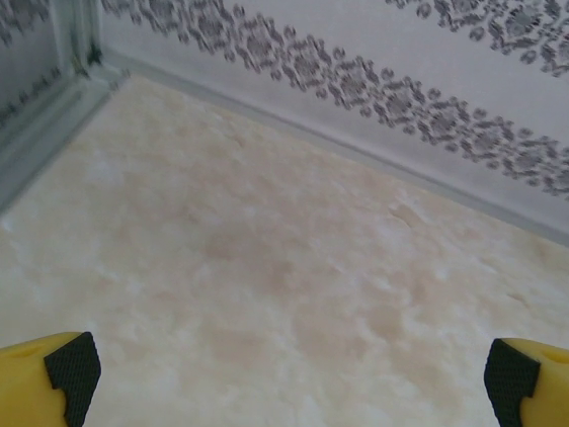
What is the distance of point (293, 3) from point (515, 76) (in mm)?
249

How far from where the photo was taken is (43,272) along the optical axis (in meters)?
0.32

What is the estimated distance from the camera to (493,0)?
0.37 m

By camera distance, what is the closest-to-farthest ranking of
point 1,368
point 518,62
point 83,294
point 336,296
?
1. point 1,368
2. point 83,294
3. point 336,296
4. point 518,62

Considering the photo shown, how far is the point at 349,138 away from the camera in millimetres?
521

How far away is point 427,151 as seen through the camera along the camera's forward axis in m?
0.51

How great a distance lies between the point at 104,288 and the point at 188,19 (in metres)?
0.32

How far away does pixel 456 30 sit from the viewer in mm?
397

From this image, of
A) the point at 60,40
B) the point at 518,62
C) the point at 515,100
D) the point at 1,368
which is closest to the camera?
the point at 1,368

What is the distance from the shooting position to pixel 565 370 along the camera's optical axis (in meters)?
0.07

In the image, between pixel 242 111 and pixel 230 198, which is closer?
pixel 230 198

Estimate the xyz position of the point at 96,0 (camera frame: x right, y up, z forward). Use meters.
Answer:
(-0.220, 0.250, 0.462)

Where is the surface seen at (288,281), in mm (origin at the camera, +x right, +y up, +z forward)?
(3, -64, 373)

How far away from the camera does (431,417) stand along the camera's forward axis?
33.5 cm

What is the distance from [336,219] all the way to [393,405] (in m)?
0.19

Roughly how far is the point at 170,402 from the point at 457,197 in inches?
16.35

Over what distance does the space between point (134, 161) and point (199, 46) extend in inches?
6.90

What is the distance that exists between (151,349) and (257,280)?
10.7 cm

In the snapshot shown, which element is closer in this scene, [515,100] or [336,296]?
[336,296]

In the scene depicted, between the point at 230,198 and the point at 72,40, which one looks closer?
the point at 230,198

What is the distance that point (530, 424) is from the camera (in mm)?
78

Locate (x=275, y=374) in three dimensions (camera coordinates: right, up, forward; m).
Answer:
(-0.007, -0.130, 0.321)

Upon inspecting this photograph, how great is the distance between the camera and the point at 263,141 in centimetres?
47.4
